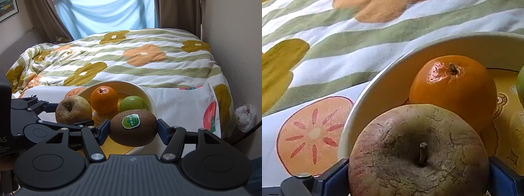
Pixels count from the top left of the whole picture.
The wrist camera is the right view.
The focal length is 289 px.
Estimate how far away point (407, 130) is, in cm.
12.8
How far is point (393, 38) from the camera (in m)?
0.59
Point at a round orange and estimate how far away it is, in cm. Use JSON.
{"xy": [453, 89], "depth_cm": 18.0}
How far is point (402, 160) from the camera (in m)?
0.12
